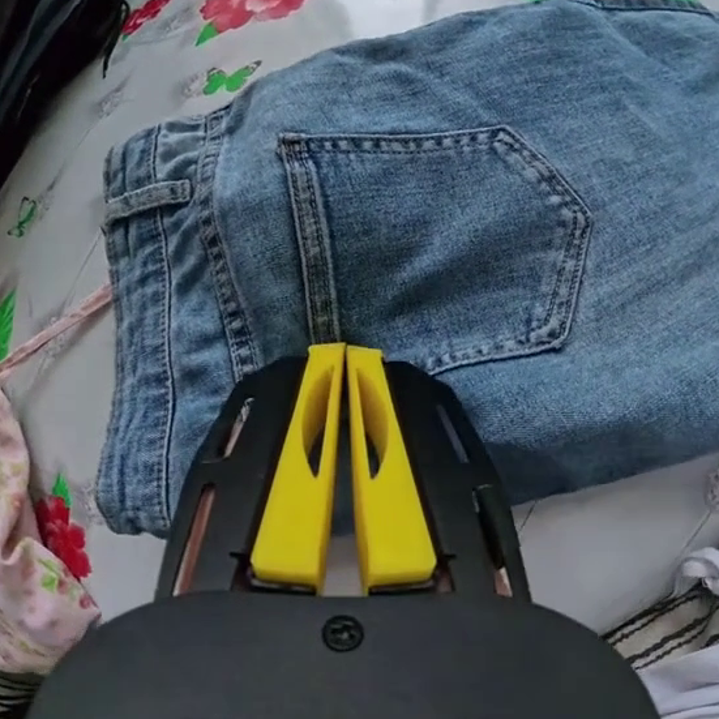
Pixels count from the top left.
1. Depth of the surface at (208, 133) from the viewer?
about 22.0 cm
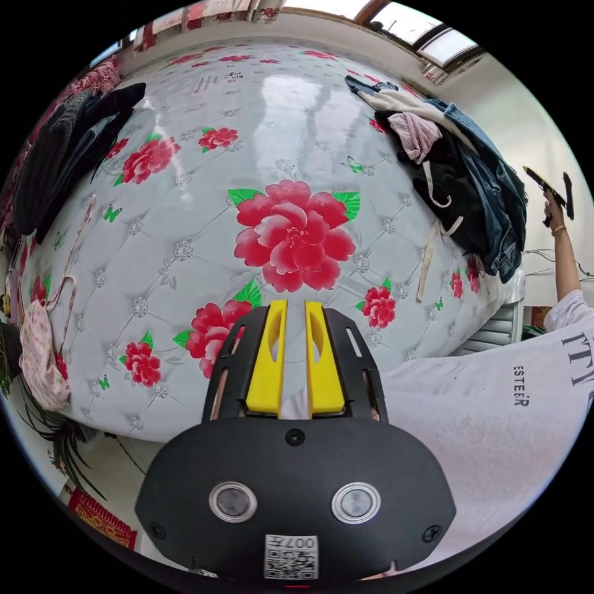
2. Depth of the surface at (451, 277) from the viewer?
about 44.6 cm
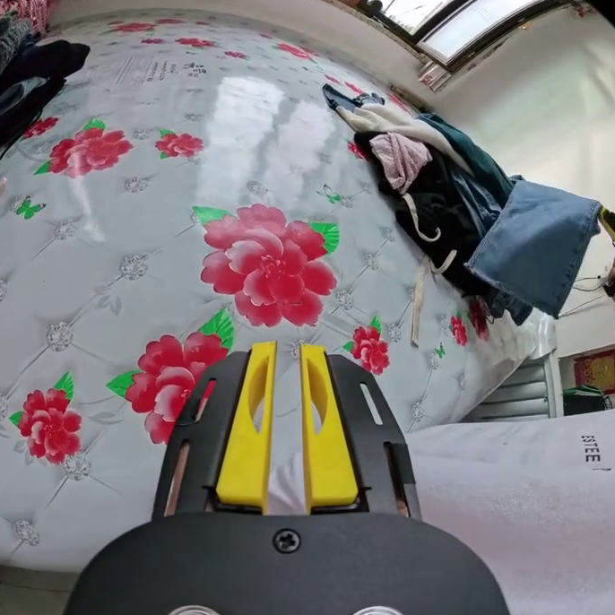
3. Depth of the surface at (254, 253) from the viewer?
about 41.3 cm
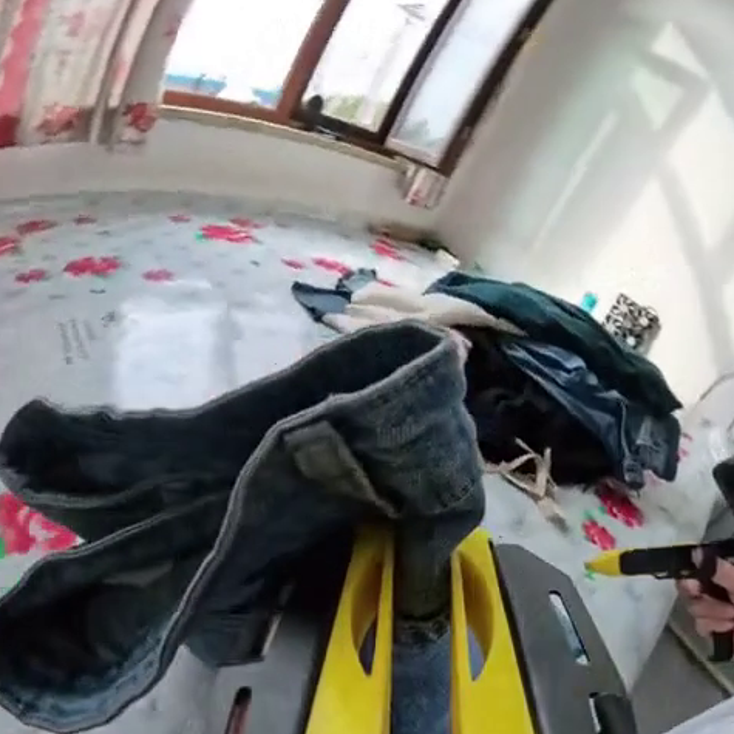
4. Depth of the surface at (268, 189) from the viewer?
about 219.8 cm
